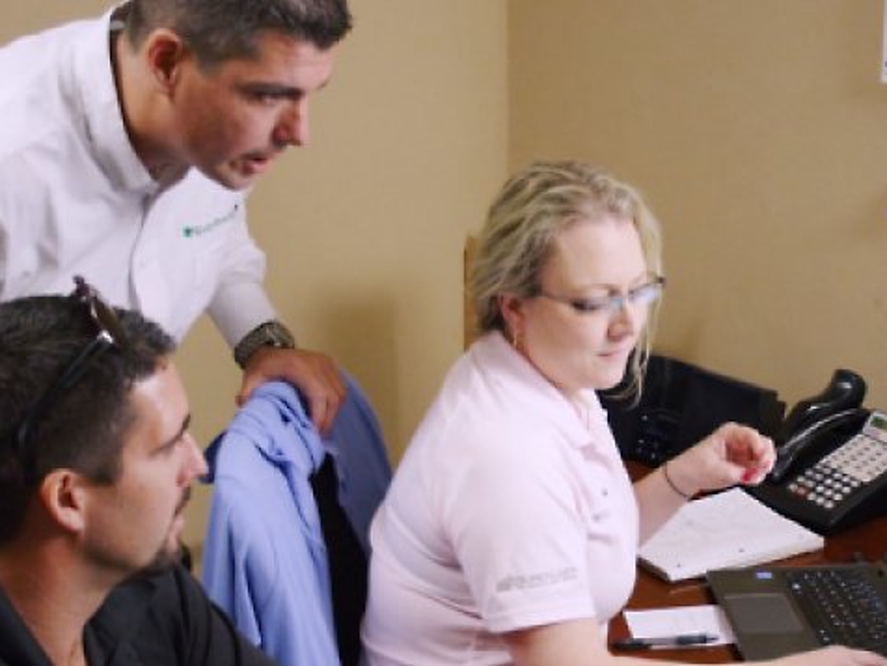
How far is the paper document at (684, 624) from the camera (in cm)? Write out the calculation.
Edges: (628, 631), (727, 623)
Real span across the line of sight ≈ 12.7 cm
Span in the image = √((727 - 628)² + (631 - 623)²) = 99 px
Focal length ≈ 1360 px
Depth = focal length · real span / span in the image = 1360 · 12.7 / 99 = 174.5 cm
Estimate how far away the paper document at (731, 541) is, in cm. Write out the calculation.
Edges: (641, 564), (807, 528)
Real span across the line of sight ≈ 24.1 cm
Span in the image = √((807 - 641)² + (564 - 528)²) = 170 px
Depth = focal length · real span / span in the image = 1360 · 24.1 / 170 = 192.8 cm
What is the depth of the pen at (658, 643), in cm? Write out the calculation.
Edges: (612, 646), (717, 639)
Real span across the line of sight ≈ 13.0 cm
Span in the image = √((717 - 612)² + (646 - 639)²) = 105 px
Depth = focal length · real span / span in the image = 1360 · 13.0 / 105 = 168.4 cm
